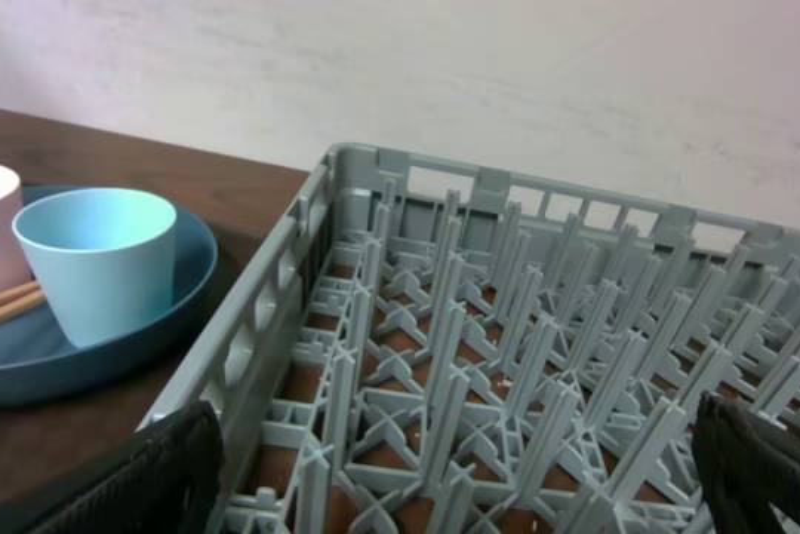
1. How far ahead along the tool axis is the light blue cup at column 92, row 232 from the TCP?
200 mm
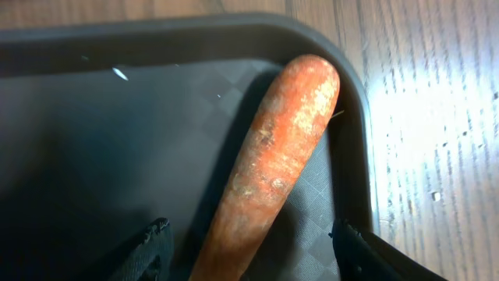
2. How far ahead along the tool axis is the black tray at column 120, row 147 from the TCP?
30 mm
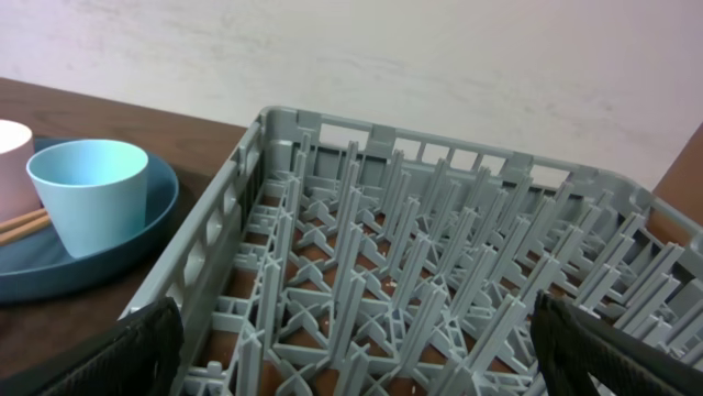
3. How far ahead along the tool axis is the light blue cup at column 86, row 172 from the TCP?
201 mm
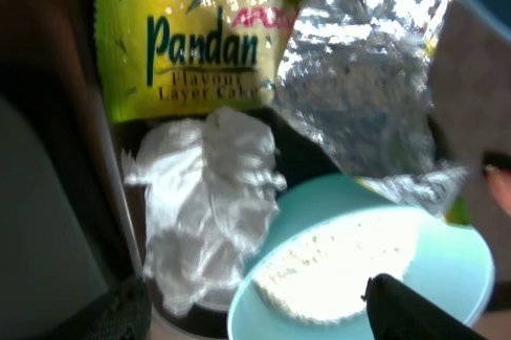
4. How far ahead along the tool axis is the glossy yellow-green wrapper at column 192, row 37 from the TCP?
62 mm
